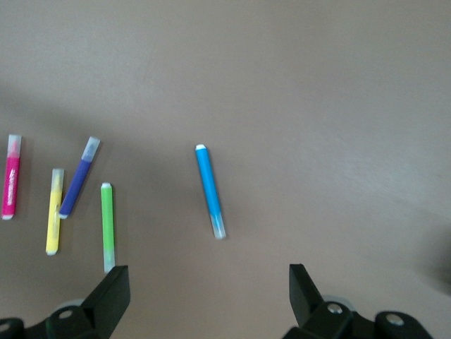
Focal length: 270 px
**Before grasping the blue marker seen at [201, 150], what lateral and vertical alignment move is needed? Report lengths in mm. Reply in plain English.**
Shift it 23 millimetres left and 63 millimetres up.

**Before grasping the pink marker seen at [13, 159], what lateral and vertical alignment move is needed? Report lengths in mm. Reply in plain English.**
Shift it 319 millimetres left and 47 millimetres up.

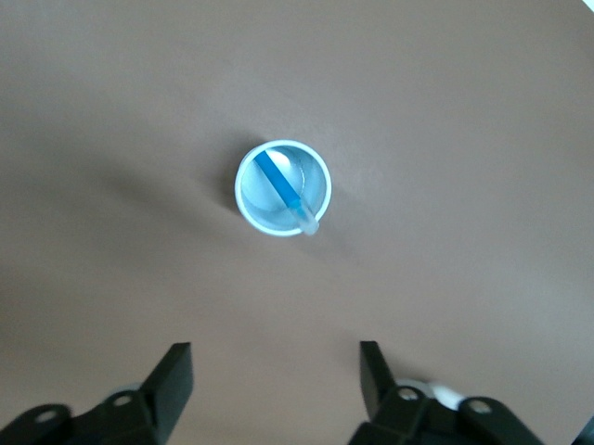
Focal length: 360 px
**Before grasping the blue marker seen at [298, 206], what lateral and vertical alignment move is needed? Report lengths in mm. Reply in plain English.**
Shift it 12 millimetres right and 56 millimetres up.

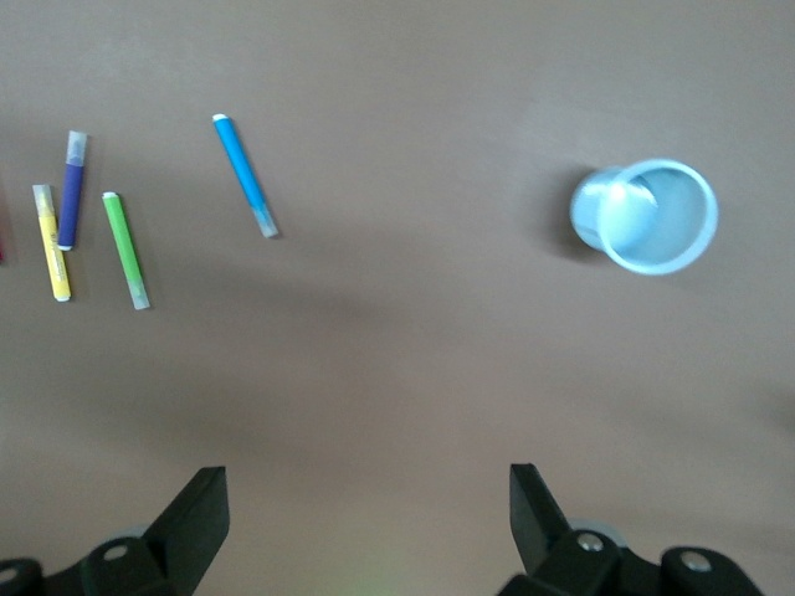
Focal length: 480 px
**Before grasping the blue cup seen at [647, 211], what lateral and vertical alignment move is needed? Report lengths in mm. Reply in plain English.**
Shift it 251 millimetres right and 109 millimetres up.

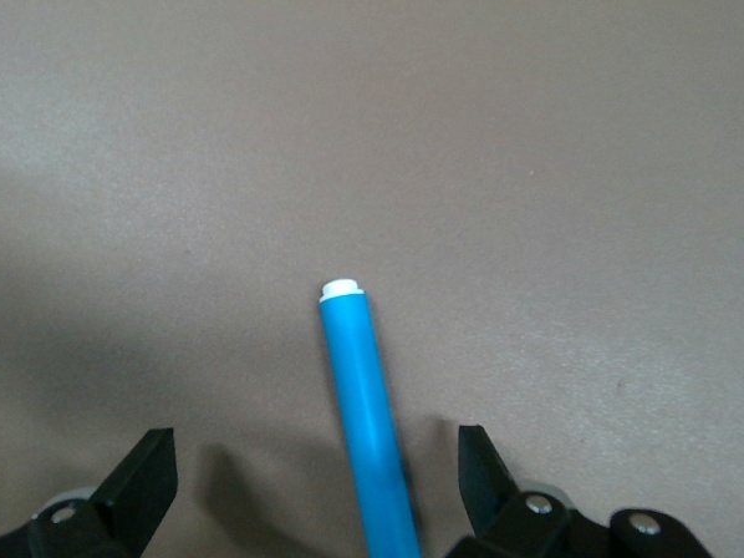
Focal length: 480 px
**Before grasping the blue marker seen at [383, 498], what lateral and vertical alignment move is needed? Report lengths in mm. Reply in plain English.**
Shift it 21 millimetres right and 10 millimetres down.

